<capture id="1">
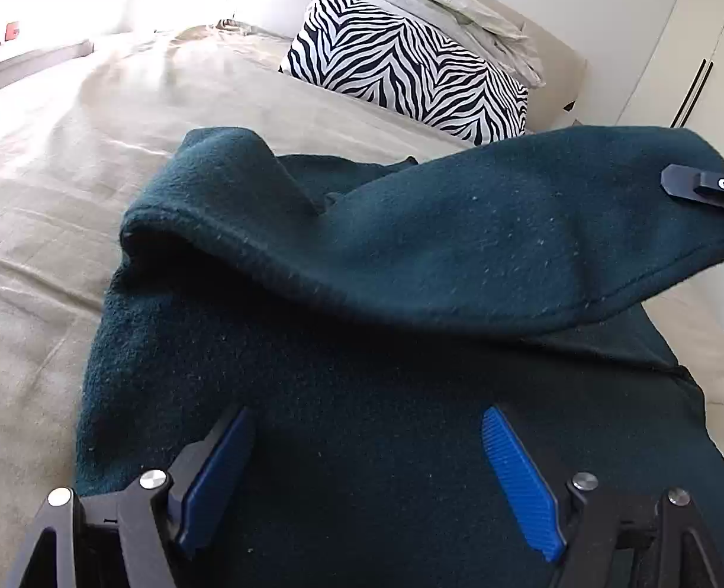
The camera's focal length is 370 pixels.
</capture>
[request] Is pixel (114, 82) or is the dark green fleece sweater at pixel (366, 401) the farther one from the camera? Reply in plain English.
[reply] Pixel (114, 82) is the farther one.
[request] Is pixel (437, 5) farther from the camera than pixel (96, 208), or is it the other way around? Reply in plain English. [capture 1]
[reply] Pixel (437, 5) is the more distant one.
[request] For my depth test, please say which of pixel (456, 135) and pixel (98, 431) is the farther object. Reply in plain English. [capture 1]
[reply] That would be pixel (456, 135).
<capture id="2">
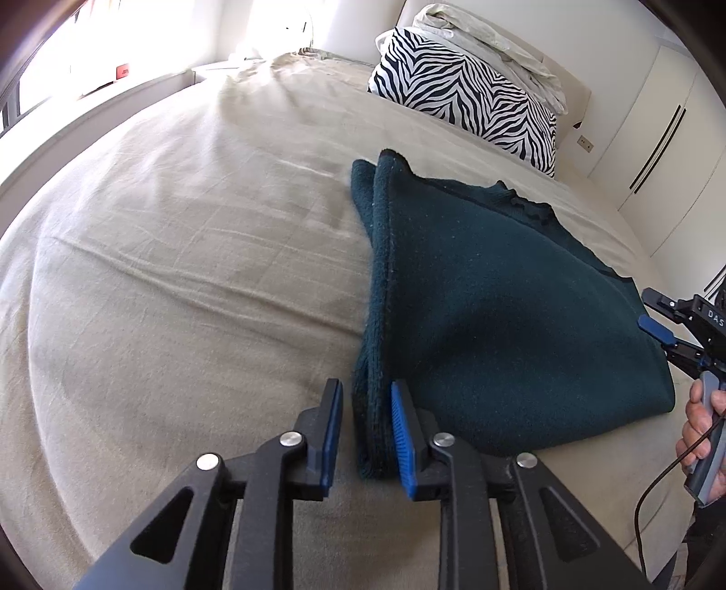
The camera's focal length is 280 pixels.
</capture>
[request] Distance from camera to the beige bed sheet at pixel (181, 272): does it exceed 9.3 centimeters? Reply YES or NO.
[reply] YES
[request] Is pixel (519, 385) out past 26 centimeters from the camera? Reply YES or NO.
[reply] NO
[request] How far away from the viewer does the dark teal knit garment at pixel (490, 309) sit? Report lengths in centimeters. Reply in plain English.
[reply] 16.1 centimeters.
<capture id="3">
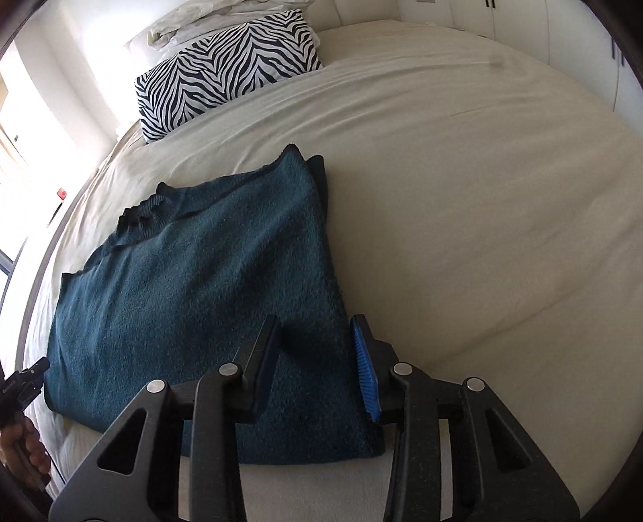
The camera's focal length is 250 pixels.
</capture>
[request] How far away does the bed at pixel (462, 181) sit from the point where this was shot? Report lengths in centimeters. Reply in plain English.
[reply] The camera is 18.1 centimeters from the bed at pixel (462, 181).
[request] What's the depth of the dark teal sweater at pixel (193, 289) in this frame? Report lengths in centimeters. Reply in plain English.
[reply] It's roughly 15.8 centimeters from the lens.
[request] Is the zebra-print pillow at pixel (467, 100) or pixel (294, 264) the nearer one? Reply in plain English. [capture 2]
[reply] It looks like pixel (294, 264) is nearer.
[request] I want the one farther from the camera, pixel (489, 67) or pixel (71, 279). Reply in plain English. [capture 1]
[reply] The more distant is pixel (489, 67).
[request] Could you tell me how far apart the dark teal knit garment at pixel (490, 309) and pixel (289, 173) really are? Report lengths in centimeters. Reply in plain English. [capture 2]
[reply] I get 18.4 centimeters.
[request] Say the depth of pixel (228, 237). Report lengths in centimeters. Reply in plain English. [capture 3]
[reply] About 18.7 centimeters from the camera.
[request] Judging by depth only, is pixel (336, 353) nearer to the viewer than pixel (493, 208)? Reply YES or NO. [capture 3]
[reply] YES
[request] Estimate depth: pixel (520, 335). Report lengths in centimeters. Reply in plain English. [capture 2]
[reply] The depth is 16.0 centimeters.
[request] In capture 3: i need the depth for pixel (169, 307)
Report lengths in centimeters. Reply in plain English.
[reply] I'd estimate 15.2 centimeters.
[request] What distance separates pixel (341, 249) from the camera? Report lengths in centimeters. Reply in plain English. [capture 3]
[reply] Its depth is about 18.1 centimeters.
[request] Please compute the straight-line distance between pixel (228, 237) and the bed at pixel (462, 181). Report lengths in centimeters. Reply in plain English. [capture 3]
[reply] Looks like 20.4 centimeters.
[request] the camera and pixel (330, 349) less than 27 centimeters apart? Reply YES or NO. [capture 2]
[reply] YES
